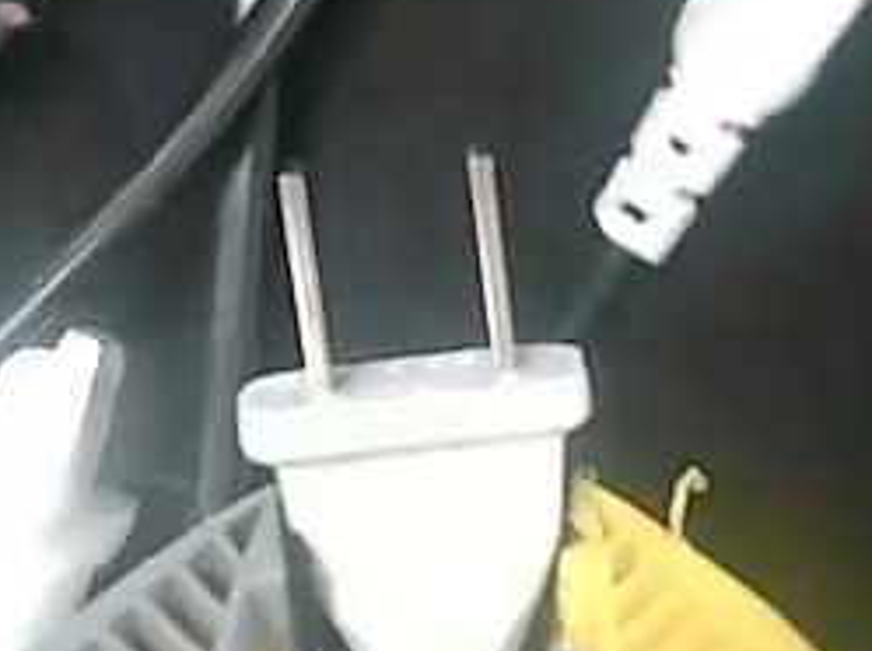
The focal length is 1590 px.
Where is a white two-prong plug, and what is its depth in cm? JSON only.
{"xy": [418, 463], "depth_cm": 12.2}
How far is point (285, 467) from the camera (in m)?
0.121
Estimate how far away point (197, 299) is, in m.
0.139
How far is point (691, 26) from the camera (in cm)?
13.6
